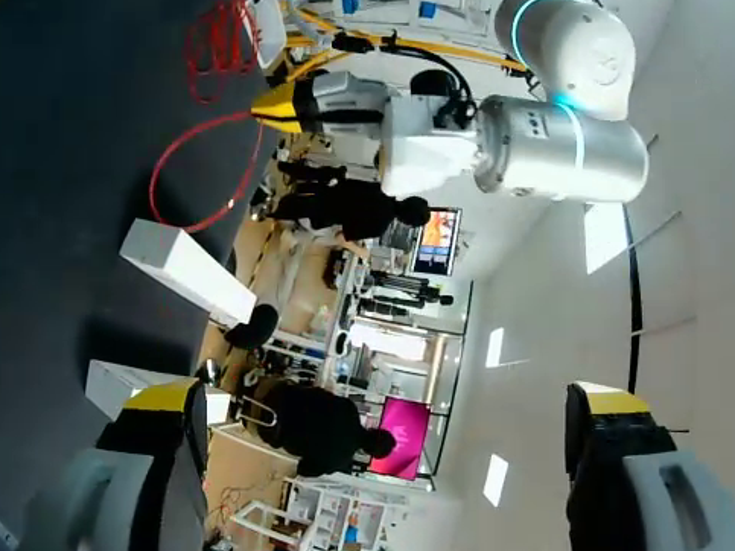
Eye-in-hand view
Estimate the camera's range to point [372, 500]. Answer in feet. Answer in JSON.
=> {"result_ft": 12.5}
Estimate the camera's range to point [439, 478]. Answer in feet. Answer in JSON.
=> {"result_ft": 16.2}
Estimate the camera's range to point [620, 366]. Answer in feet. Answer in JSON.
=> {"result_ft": 5.2}
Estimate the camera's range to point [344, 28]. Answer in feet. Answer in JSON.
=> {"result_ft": 4.6}
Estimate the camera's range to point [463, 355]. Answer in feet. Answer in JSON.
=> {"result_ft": 18.7}
